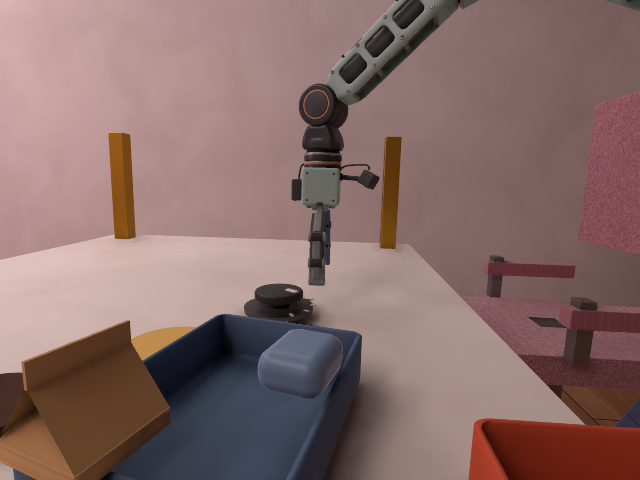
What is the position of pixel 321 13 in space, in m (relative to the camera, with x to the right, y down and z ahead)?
(0.008, -1.269, 2.078)

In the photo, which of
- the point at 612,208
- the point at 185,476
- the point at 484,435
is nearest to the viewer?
the point at 484,435

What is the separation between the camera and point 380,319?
0.54m

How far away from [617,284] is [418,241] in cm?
118.5

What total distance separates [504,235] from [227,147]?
172.9 cm

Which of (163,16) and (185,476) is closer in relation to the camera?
(185,476)

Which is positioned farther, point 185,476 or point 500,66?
point 500,66

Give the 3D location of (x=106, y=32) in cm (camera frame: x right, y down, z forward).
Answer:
(-125.7, -122.1, 218.3)

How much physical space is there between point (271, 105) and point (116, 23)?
3.363 ft

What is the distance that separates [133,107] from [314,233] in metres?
2.17

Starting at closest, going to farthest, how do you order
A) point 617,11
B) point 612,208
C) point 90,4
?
point 612,208 → point 617,11 → point 90,4

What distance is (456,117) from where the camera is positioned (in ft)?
6.92

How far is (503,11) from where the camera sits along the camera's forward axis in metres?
2.01

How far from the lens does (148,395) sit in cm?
21.5

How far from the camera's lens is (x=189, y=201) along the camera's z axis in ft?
7.55

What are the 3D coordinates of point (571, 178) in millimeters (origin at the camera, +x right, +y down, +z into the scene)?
(1431, -350, 2111)

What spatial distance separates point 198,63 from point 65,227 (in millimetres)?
1348

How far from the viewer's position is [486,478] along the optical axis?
17.6cm

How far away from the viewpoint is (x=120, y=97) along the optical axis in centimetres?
223.6

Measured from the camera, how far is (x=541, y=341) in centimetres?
104.5

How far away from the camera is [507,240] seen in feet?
7.19

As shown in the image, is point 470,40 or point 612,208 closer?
point 612,208

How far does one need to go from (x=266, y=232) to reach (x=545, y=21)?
76.31 inches
